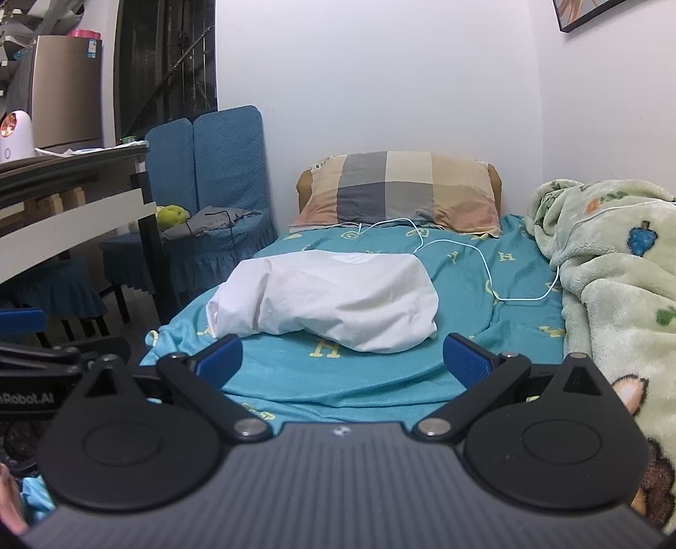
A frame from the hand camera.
- depth to the spot at (178, 185): 139 centimetres
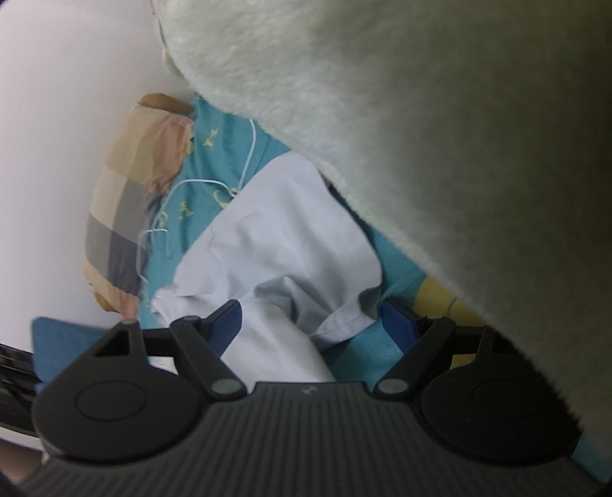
- depth to the spot at (313, 363): 15 centimetres
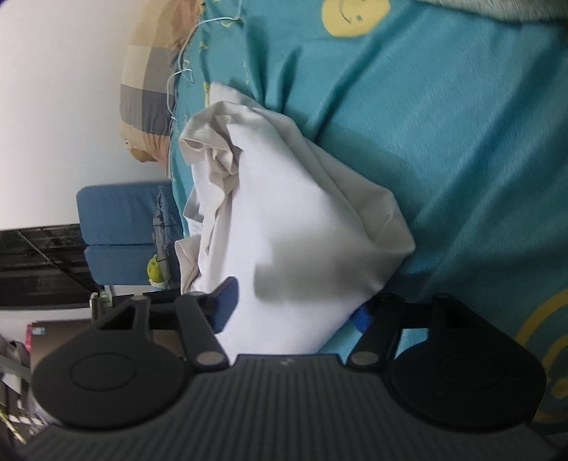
- depth to the spot at (123, 156): 116 centimetres
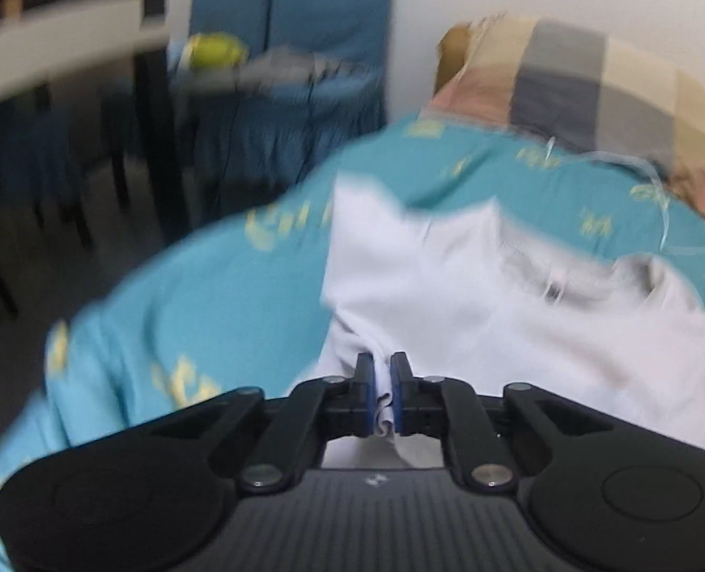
- depth to the spot at (386, 43): 98 centimetres
